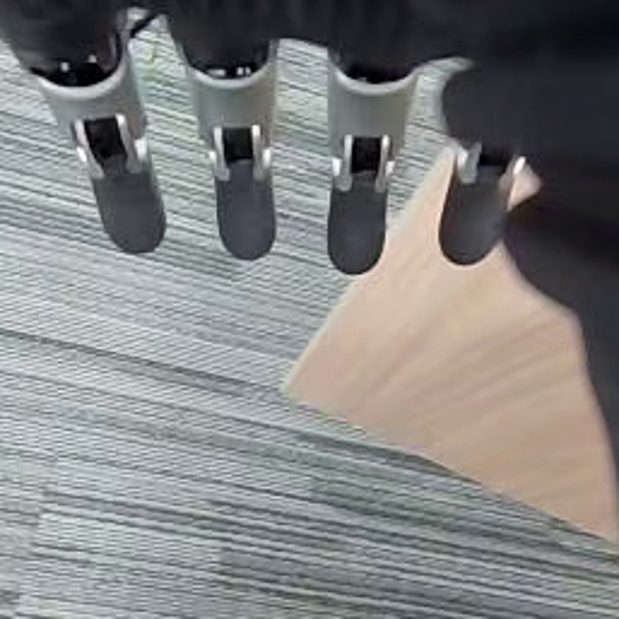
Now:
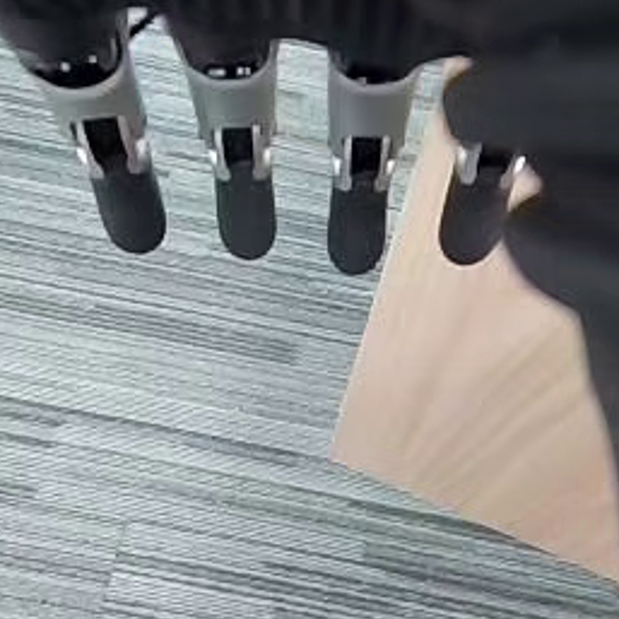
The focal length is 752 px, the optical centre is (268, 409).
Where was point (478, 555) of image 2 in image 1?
[425, 489]
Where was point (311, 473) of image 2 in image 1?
[258, 403]
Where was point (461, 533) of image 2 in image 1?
[409, 467]
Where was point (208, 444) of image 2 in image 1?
[143, 369]
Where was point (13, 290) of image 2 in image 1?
out of view
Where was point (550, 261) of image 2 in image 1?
on the gripper
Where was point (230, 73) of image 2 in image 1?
on the gripper
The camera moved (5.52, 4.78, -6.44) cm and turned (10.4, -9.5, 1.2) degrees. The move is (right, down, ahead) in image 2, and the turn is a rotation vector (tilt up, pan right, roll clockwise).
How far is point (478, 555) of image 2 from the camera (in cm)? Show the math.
In image 1: (425, 489)
Lens distortion: small
Without the rotation = (425, 489) rotated by (-10.4, 9.5, -1.2) degrees = (574, 635)
Shift in x = 574 − 478 = 96 px
Pixels from centre = 574 − 268 = 306 px
Depth = (focal length × move right − pixels from centre × move ahead) ÷ shift = (752 × 5.52 − 306 × (-6.44)) ÷ 96 = (4151.04 − (-1970.64)) ÷ 96 = 6121.68 ÷ 96 = 63.8 cm
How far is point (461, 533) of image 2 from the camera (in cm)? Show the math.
In image 1: (409, 467)
Lens distortion: small
Without the rotation = (409, 467) rotated by (-10.4, 9.5, -1.2) degrees = (553, 610)
Shift in x = 553 − 461 = 92 px
Pixels from centre = 553 − 268 = 285 px
Depth = (focal length × move right − pixels from centre × move ahead) ÷ shift = (752 × 5.52 − 285 × (-6.44)) ÷ 92 = (4151.04 − (-1835.4)) ÷ 92 = 5986.44 ÷ 92 = 65.1 cm
